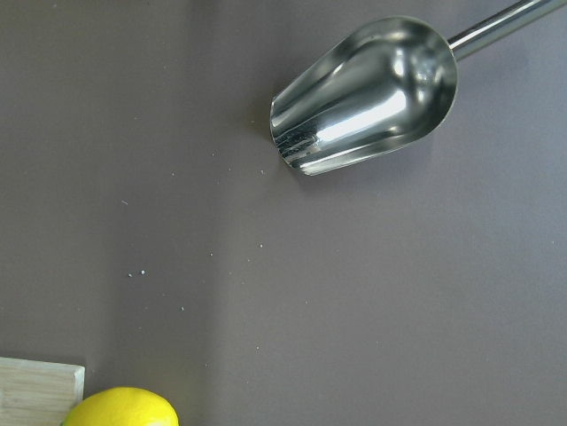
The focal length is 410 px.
[request] Check whether the distance from the camera to point (x=467, y=278) is below 5.9 inches.
[reply] No
[request] Where along the depth axis is point (x=252, y=366), counting from the camera, in inches?
[reply] It's about 13.9 inches away.
[request] what depth is point (x=108, y=205) at
Answer in inches.
[reply] I'd say 13.7 inches.
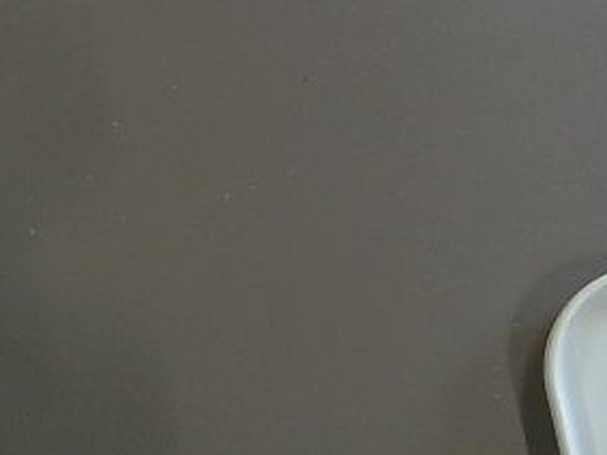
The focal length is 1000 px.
[request] Check whether the distance from the camera to point (x=427, y=183) is below 30 inches.
[reply] Yes
[request] Where along the depth axis is point (x=91, y=378), counting from the camera, in inches?
[reply] It's about 12.5 inches away.
[request] what depth is point (x=554, y=134) at
Answer in inches.
[reply] I'd say 13.7 inches.
